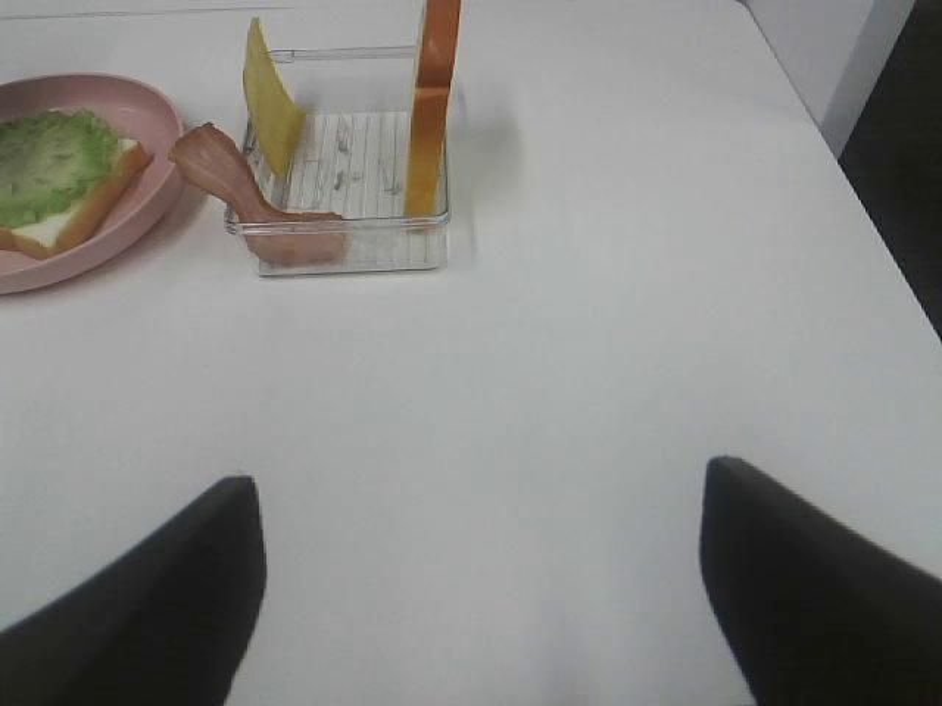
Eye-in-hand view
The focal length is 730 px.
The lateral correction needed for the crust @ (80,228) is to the left.
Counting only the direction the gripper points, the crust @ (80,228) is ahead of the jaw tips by 36.5 cm.
